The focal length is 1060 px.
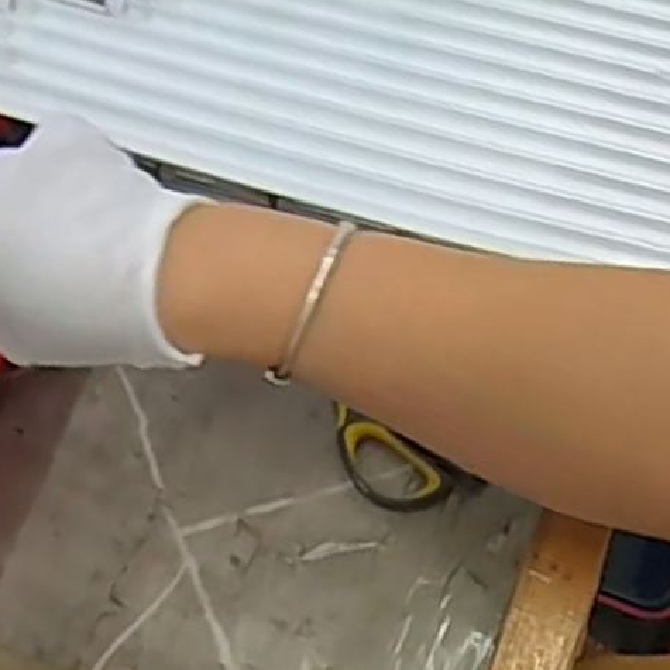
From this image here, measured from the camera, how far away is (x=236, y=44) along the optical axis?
504 mm

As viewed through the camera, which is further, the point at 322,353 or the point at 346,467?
the point at 346,467

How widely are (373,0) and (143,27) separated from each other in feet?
0.365

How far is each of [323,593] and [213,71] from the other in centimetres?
24.2

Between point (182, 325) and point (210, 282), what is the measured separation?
0.056ft

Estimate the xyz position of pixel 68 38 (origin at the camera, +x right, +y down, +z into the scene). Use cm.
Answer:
(-12.8, -14.1, 50.7)

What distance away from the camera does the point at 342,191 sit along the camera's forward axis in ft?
1.447

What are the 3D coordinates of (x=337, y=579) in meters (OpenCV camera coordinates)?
(0.001, 0.102, 0.441)

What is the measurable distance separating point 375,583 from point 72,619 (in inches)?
4.99

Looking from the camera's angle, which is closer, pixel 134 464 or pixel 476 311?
pixel 476 311

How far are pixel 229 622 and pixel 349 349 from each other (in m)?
0.142

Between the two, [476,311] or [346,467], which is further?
[346,467]

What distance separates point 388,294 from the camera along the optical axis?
1.163 feet

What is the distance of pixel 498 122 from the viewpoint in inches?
18.45

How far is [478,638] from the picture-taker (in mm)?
421

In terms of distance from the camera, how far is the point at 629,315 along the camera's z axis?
351mm

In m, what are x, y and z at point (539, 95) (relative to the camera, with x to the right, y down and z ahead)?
(0.090, -0.106, 0.478)

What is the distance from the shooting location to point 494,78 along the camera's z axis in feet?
1.585

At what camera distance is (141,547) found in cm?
45.1

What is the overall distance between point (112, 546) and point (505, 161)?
0.235 metres

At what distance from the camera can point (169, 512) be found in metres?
0.459
